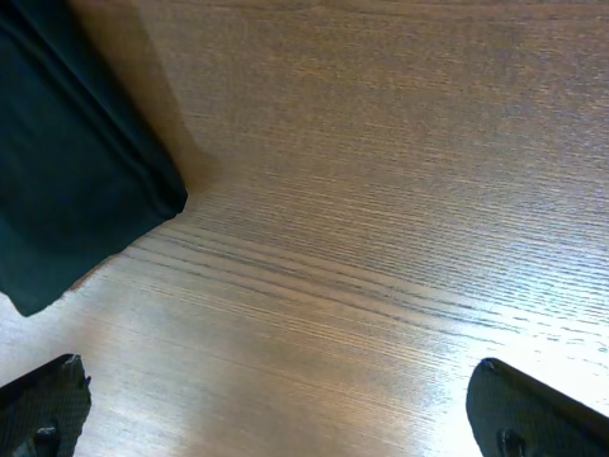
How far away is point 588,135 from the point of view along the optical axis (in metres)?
0.20

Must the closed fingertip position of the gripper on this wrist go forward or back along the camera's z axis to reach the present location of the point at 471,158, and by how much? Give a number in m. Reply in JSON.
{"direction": "forward", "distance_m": 0.120}

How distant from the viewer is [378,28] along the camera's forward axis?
20.2 cm

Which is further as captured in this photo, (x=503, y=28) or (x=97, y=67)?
(x=97, y=67)

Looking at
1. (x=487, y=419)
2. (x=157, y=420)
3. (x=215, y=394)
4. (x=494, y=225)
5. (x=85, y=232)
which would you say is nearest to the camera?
(x=487, y=419)

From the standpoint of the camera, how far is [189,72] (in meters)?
0.23

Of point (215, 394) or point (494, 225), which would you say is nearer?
point (494, 225)

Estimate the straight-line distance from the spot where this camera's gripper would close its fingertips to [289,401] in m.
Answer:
0.23

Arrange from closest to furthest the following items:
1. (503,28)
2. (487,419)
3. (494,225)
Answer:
(487,419), (503,28), (494,225)

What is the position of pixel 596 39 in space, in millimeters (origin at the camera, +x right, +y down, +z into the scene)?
(125, -81, 184)

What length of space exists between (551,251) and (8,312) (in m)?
0.43

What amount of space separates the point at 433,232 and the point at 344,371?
0.385 feet

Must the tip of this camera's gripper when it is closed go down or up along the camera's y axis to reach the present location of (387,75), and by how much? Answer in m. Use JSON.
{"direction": "up", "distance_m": 0.111}

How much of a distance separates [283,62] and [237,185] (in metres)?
0.08

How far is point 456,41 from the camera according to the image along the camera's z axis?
197 millimetres

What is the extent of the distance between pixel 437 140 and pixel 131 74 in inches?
7.16

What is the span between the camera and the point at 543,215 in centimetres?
21.6

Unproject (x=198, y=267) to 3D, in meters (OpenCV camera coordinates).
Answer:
(-0.074, 0.027, 0.284)

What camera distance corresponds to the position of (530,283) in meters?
0.23

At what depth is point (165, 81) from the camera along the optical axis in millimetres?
239

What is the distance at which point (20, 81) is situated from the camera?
25.3cm

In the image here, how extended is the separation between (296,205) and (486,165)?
104 millimetres

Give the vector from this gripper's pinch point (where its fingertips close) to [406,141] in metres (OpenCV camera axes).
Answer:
(0.059, -0.080, 0.124)

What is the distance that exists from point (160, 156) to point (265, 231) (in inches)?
3.18

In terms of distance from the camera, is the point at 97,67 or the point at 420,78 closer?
the point at 420,78

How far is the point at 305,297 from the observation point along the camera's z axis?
271mm

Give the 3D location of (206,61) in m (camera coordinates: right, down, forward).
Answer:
(-0.056, -0.094, 0.229)
